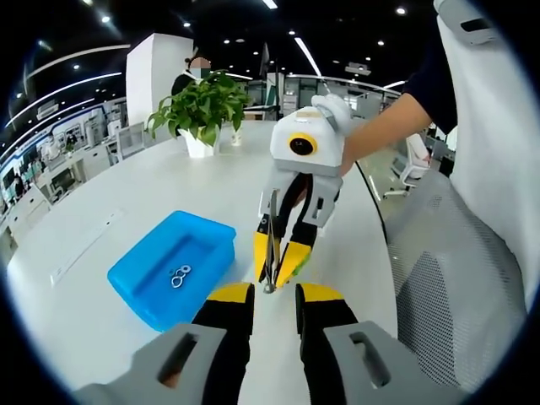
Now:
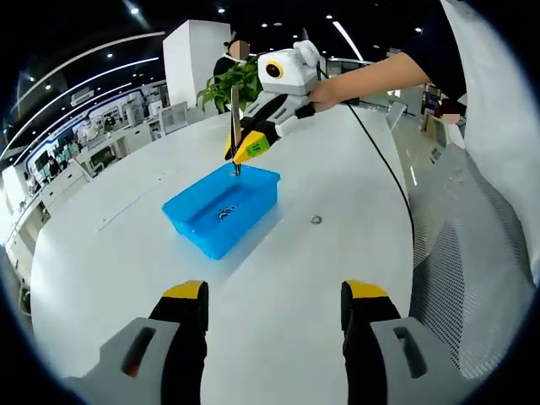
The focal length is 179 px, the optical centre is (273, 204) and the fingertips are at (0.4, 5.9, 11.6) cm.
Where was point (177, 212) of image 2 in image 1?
[124, 278]
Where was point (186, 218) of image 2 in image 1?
[133, 286]
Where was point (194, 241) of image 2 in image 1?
[142, 317]
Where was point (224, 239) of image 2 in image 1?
[177, 312]
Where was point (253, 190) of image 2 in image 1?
[207, 245]
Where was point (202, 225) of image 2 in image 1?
[152, 295]
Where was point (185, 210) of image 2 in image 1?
[132, 275]
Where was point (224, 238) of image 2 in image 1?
[177, 311]
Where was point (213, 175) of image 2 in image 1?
[159, 227]
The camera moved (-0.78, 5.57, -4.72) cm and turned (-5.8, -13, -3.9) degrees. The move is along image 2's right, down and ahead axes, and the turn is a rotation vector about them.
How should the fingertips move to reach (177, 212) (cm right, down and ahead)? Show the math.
Same point in image 1: (124, 278)
Lens distortion: too large to triangulate
Depth by eye ~ 26.8 cm
Right of the camera ~ -16.0 cm
Down from the camera ~ 1.4 cm
Offset = (right, down, depth) - fingertips = (-16.0, 1.4, 26.8) - (0.4, 5.9, 11.6) = (-16.4, -4.5, 15.2) cm
Would the fingertips close on that exact spot? no
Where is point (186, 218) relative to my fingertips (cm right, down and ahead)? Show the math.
Same point in image 1: (133, 286)
Lens distortion: too large to triangulate
Depth by eye ~ 28.5 cm
Right of the camera ~ -15.3 cm
Down from the camera ~ 2.6 cm
Offset = (right, down, depth) - fingertips = (-15.3, 2.6, 28.5) - (0.4, 5.9, 11.6) = (-15.7, -3.3, 16.9) cm
Would the fingertips close on that exact spot? no
